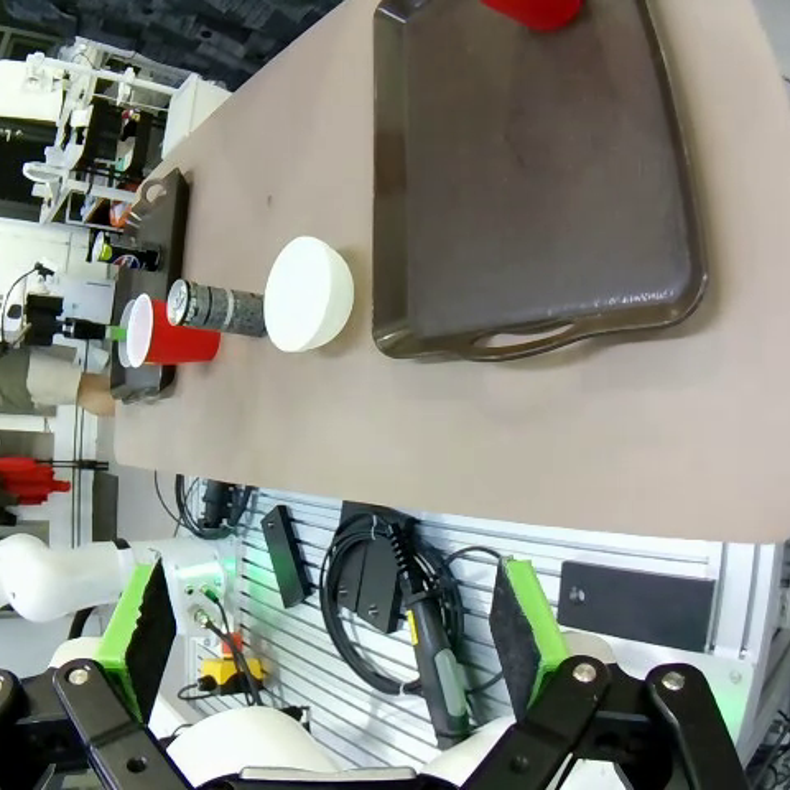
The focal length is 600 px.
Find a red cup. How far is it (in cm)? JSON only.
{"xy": [157, 341], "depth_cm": 74.4}
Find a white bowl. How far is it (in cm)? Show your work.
Location: (310, 278)
Endpoints: (308, 237), (308, 349)
Size in pixels = 349 - 237 = 112 px
Physical size ≈ 10.8 cm
Distance from the camera = focal length · physical size / size in pixels = 600 · 10.8 / 112 = 57.9 cm
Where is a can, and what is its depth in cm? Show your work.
Location: (196, 305)
Endpoints: (214, 327), (220, 288)
Size in pixels = √((220 - 214)² + (327 - 288)²) = 39 px
Physical size ≈ 4.4 cm
Distance from the camera = focal length · physical size / size in pixels = 600 · 4.4 / 39 = 67.7 cm
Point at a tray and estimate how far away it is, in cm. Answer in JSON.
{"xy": [537, 218], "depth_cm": 40.1}
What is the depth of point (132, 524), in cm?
388.8
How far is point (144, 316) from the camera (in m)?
0.757
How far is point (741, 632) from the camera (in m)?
0.373
